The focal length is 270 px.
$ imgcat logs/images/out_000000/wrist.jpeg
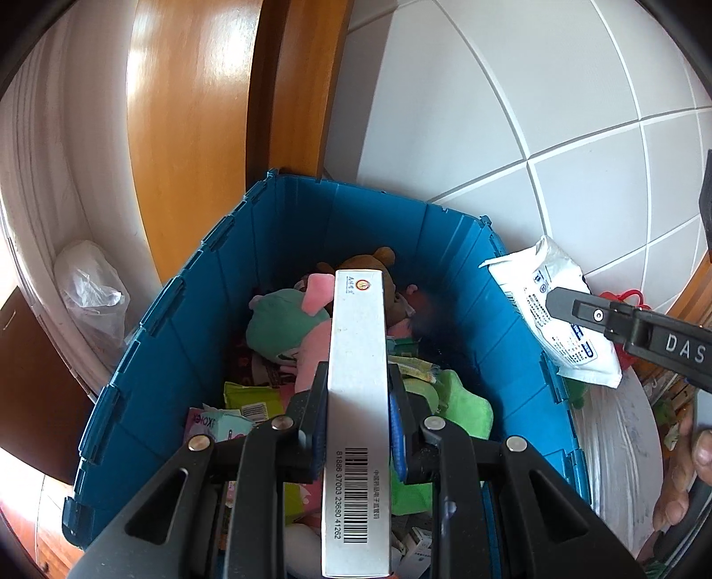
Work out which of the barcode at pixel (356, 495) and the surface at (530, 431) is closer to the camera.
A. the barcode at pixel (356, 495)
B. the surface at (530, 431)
A.
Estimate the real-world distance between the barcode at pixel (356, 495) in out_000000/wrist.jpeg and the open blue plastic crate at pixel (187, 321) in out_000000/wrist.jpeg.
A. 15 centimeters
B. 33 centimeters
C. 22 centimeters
C.
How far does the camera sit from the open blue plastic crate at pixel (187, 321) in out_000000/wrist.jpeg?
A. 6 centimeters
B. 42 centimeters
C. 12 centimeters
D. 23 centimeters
D.
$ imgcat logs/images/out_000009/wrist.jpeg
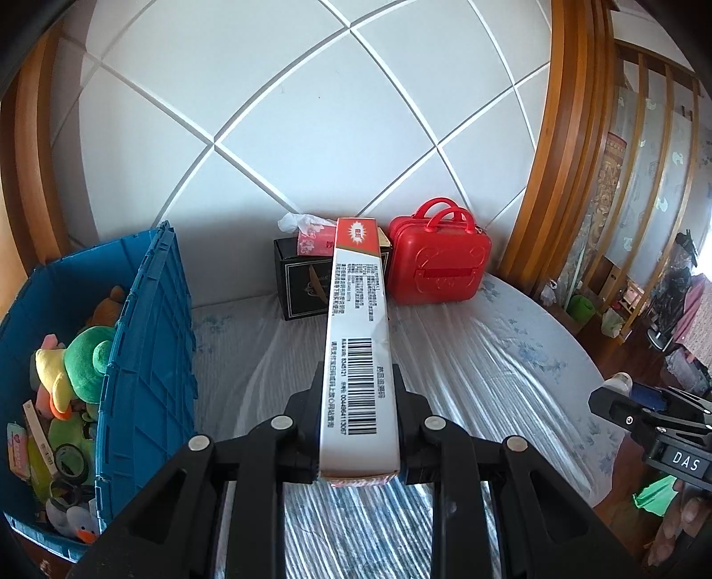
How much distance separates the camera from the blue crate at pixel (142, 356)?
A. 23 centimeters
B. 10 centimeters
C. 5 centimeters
A.
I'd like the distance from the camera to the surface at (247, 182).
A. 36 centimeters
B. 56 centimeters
B.
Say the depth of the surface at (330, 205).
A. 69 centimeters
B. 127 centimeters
A.
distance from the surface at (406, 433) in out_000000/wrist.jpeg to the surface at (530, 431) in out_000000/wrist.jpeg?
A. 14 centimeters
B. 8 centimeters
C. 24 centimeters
C.
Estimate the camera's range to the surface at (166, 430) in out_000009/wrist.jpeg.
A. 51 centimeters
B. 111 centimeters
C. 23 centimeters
C.
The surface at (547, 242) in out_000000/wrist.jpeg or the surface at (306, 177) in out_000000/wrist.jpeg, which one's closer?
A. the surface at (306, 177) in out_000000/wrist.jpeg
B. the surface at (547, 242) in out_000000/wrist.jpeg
B.
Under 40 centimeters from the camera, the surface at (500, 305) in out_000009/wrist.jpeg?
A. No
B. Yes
A.
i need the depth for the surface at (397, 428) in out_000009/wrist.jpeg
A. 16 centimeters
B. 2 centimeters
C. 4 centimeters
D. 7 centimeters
D.
